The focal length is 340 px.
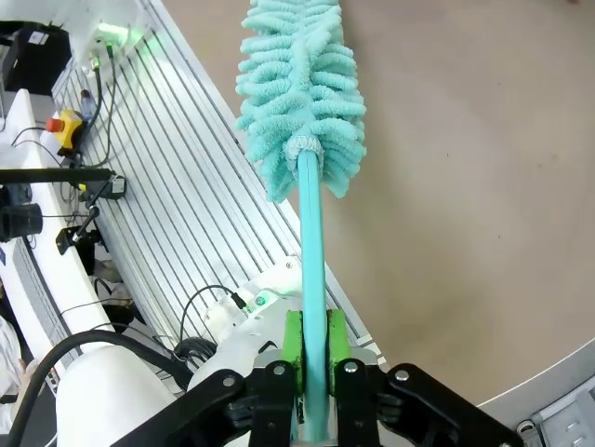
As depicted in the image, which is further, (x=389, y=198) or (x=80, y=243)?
(x=80, y=243)

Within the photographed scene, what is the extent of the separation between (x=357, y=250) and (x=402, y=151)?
121 millimetres

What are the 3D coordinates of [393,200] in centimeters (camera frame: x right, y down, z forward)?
(10.6, -3.3, 35.5)

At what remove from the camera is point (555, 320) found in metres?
0.299

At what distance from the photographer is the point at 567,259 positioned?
0.944ft

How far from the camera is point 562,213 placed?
0.934 feet

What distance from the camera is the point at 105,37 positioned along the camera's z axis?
57.8 centimetres

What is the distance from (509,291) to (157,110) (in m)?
0.681

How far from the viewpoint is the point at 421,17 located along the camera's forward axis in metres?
0.309

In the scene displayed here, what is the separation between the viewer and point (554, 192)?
0.938 feet

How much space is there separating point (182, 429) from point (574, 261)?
1.317 ft

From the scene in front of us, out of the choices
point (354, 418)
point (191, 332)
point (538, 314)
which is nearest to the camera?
point (354, 418)

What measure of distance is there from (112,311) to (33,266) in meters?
0.521

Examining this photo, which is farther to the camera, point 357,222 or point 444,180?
point 357,222

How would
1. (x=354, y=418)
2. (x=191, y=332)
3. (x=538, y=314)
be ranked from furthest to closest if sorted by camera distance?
(x=191, y=332), (x=538, y=314), (x=354, y=418)

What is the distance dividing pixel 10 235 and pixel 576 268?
1.077 m

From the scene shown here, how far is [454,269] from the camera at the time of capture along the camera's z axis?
34.0 cm

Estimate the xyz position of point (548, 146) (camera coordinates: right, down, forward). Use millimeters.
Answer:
(271, -91, 282)

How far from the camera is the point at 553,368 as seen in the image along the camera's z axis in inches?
13.00

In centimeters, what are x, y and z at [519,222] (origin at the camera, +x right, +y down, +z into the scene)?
(24.0, -0.9, 30.6)

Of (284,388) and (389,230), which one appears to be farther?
(389,230)

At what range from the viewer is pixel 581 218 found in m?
0.276

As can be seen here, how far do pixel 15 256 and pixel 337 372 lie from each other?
1.068m
